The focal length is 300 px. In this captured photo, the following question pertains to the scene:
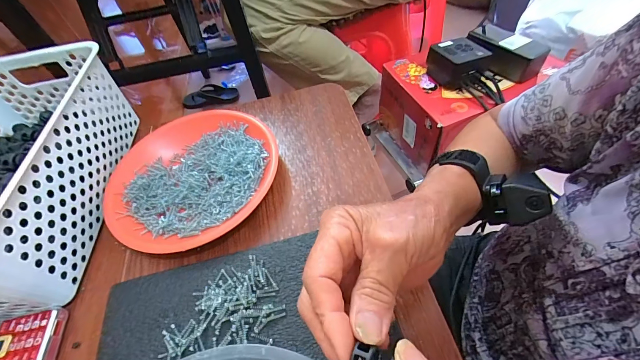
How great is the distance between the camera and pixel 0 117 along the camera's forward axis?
406 millimetres

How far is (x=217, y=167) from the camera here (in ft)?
1.125

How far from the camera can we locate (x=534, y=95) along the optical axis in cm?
27.1

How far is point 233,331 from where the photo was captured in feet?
0.813

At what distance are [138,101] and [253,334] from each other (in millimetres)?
1217

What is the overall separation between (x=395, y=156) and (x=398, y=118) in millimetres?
83

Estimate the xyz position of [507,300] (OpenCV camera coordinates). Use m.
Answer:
(0.184, 0.119, 0.293)

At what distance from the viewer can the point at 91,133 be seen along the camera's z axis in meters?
0.331

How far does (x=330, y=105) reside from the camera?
424mm

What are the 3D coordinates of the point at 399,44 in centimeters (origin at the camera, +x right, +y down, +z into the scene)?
(22.3, -37.9, 83.6)

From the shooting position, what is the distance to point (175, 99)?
123.9 centimetres

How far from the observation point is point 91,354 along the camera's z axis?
265mm

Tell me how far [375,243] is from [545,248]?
0.601 ft

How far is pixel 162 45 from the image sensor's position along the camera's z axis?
4.795ft

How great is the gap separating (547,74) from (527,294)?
17.38 inches

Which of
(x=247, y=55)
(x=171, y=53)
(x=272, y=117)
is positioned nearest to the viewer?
(x=272, y=117)

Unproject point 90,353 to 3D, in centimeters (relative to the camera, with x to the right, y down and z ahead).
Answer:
(-20.4, 15.4, 26.5)

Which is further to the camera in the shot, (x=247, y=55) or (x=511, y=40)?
(x=247, y=55)

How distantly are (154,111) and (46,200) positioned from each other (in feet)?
3.571

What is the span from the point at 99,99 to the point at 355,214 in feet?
1.137

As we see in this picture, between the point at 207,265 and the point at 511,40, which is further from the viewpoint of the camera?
the point at 511,40

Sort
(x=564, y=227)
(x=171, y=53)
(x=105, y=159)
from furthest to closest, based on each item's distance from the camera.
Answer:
1. (x=171, y=53)
2. (x=105, y=159)
3. (x=564, y=227)

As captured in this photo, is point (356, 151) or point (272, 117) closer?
point (356, 151)
